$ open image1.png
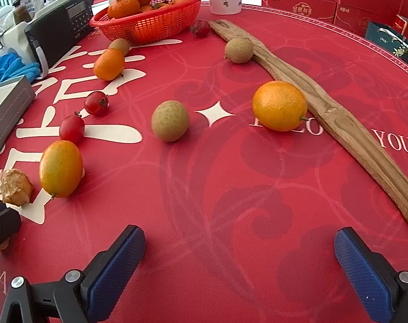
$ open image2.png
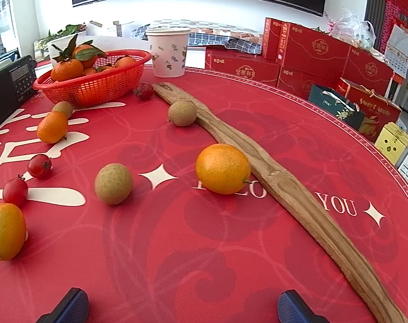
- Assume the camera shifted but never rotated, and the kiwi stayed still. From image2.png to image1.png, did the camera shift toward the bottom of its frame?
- Yes.
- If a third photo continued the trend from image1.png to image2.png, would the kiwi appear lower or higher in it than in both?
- Lower.
